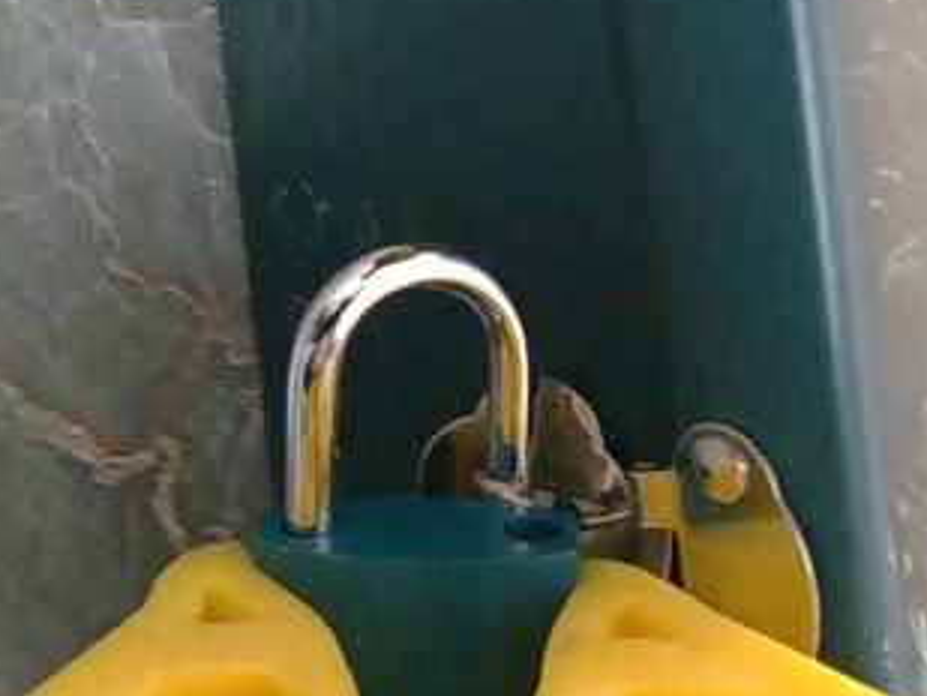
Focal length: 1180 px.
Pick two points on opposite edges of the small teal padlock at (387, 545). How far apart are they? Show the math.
Physical size ≈ 2.4 cm
Edges: (265, 523), (575, 580)
Size in the image = sqrt((575 - 265)^2 + (580 - 523)^2) = 315 px
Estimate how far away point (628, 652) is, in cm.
7.5
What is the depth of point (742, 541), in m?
0.085
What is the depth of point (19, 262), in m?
0.115
